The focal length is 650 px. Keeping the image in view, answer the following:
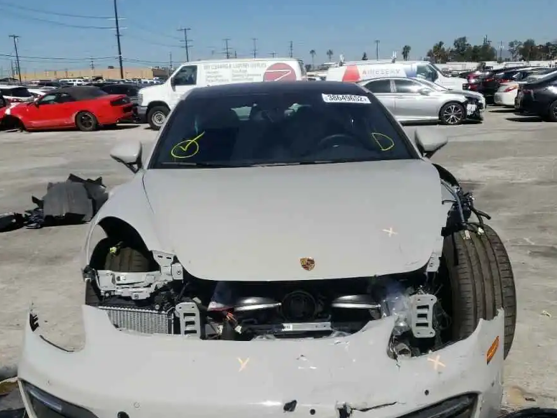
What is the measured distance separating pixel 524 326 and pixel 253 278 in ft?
7.87

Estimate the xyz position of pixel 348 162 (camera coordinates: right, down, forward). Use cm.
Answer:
(38, -25, 358)

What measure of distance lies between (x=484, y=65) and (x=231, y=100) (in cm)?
4530

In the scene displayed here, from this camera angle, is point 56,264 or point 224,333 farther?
point 56,264

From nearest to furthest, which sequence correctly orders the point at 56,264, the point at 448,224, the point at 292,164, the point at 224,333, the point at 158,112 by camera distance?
the point at 224,333
the point at 448,224
the point at 292,164
the point at 56,264
the point at 158,112

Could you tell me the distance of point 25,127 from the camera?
20970 mm

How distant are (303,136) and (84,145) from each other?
13.5 meters

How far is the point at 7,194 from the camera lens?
963cm

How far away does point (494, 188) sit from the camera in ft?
29.4

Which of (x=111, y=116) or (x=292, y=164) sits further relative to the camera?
(x=111, y=116)

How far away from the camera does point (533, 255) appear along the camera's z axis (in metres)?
5.70

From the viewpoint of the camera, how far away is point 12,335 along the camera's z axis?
4.17 m

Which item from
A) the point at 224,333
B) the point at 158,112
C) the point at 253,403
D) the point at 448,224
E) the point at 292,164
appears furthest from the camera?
the point at 158,112

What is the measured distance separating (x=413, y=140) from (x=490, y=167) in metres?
6.72

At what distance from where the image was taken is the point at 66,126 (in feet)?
68.0

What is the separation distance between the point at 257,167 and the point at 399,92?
15.8m

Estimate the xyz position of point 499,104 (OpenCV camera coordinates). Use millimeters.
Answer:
(7665, -3633, 23145)

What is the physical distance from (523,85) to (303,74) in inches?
256

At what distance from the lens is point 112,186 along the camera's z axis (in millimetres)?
9724

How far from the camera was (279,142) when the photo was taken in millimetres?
3800

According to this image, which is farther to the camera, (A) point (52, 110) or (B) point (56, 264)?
(A) point (52, 110)

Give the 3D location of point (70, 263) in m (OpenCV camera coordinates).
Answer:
(-1.87, 0.49, 5.78)

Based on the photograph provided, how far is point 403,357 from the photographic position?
2273 millimetres
